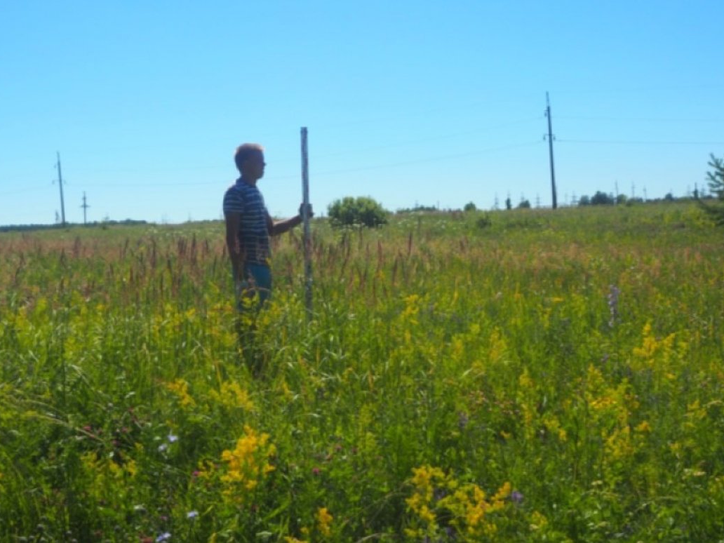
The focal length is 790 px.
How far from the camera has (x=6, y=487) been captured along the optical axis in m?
3.21

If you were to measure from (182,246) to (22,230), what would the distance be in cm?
5142

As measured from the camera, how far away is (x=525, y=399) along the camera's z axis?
4.07 metres

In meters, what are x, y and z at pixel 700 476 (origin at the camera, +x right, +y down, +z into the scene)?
(1.38, 0.84, 3.32)

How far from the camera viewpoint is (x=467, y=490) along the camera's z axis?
2967 millimetres

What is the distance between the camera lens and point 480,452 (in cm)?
343

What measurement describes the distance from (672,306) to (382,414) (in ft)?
15.4

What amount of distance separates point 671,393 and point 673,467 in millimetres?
654

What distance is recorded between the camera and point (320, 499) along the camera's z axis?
121 inches

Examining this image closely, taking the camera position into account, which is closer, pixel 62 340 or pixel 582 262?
pixel 62 340

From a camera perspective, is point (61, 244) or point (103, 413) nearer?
point (103, 413)

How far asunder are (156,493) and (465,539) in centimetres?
127

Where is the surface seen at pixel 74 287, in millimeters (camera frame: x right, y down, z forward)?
(-3328, 183, 8983)

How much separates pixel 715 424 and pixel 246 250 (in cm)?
320

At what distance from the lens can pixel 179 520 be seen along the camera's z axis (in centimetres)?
288

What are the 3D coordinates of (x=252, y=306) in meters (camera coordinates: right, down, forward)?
(-0.71, 0.23, 5.06)

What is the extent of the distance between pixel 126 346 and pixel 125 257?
27.9 ft

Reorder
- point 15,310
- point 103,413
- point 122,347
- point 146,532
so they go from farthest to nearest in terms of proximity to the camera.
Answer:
point 15,310, point 122,347, point 103,413, point 146,532

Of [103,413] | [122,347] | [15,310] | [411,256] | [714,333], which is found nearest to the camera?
[103,413]

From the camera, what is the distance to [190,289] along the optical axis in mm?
6175

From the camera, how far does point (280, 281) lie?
6.94 metres

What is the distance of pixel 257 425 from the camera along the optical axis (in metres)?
3.53
